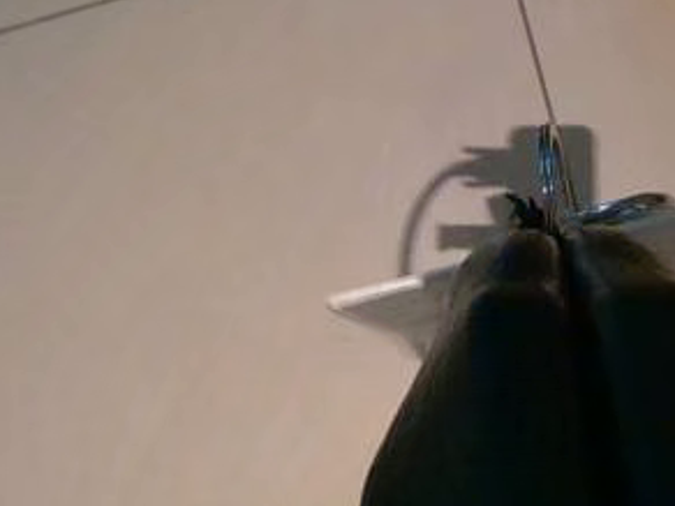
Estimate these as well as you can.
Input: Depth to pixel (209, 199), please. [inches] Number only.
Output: 27.3
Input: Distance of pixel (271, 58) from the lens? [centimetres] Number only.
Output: 68.5
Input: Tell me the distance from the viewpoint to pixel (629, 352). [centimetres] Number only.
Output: 6.7
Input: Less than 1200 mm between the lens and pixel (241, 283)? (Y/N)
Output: Y
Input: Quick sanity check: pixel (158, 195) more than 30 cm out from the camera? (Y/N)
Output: Y
